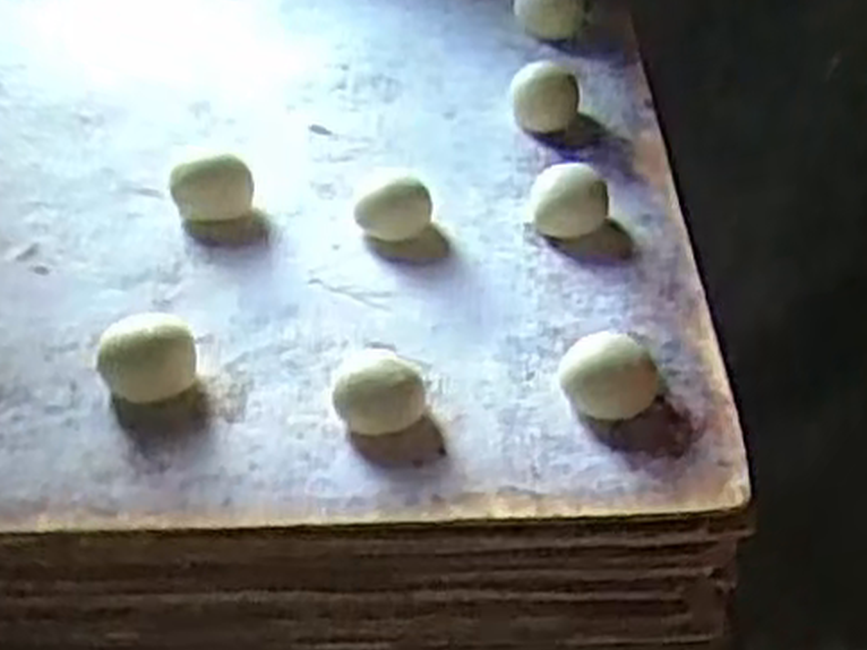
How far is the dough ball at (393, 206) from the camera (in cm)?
50.7
